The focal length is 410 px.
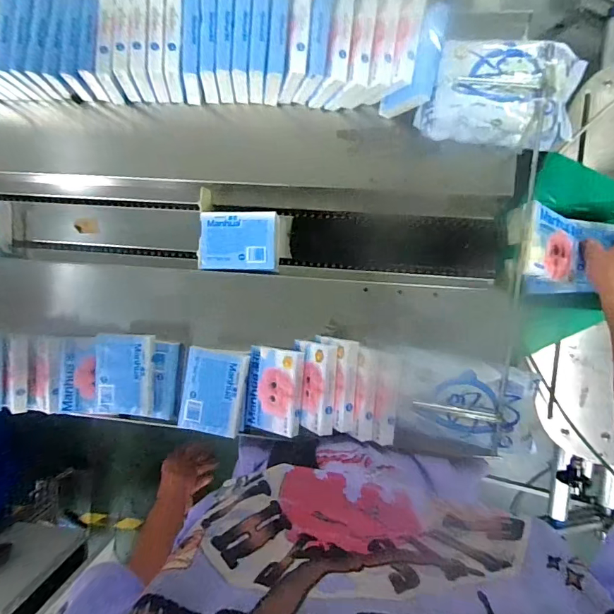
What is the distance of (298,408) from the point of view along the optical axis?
0.56 meters

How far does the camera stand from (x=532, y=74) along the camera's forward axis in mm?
504

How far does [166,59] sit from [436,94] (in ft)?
1.18

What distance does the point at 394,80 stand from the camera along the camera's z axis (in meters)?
0.54

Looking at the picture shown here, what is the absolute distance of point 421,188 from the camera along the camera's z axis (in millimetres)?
643

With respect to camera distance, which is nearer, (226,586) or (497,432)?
(226,586)

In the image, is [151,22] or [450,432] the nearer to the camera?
[450,432]

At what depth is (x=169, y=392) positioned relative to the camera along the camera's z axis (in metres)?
0.63

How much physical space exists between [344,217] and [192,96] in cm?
29.2

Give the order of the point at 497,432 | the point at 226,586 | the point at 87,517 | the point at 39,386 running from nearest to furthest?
the point at 226,586, the point at 497,432, the point at 39,386, the point at 87,517

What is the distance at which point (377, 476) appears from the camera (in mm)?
450

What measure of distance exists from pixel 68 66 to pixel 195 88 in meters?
0.17

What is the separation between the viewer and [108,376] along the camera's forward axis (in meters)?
0.61

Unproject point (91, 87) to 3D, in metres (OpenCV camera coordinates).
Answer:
(-0.316, -0.322, 0.611)

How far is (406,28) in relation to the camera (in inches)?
21.18

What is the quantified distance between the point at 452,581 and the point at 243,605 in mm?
144

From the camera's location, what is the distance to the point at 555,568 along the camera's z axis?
0.937ft

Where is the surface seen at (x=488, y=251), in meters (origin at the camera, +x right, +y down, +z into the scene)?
(0.281, -0.086, 0.635)

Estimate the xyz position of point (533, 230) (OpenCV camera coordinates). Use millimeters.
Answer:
(277, -93, 501)

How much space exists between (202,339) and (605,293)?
549mm

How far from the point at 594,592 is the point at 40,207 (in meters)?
0.92

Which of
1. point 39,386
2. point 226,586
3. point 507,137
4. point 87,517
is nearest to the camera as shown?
point 226,586

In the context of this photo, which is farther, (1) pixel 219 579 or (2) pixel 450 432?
(2) pixel 450 432
